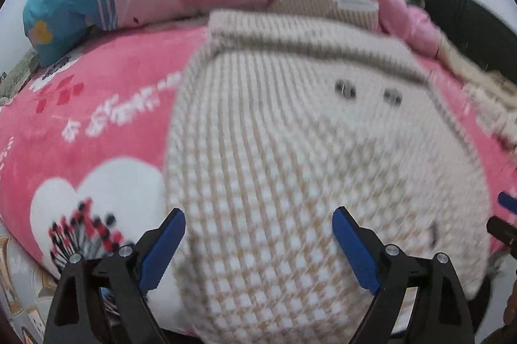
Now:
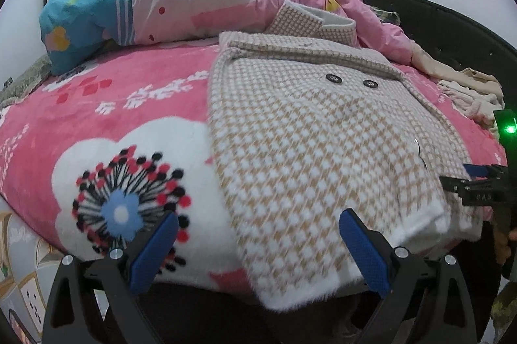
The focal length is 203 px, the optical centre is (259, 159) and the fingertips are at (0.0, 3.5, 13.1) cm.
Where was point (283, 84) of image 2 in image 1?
[276, 100]
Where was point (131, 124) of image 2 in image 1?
[89, 163]
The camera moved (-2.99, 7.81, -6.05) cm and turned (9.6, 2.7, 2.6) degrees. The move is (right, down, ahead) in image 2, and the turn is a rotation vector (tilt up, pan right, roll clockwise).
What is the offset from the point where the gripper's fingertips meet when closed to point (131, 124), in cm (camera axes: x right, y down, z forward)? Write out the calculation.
Same point in image 1: (89, 163)
Lens distortion: too large to triangulate
Depth ≈ 20.2 cm
Right of the camera ≈ -15.1 cm
Down from the camera ≈ -4.1 cm
Offset = (right, down, depth) - fingertips = (-15.1, -4.1, 20.2) - (0.0, 3.5, 13.1) = (-15.1, -7.6, 7.1) cm
Between the fingers? no
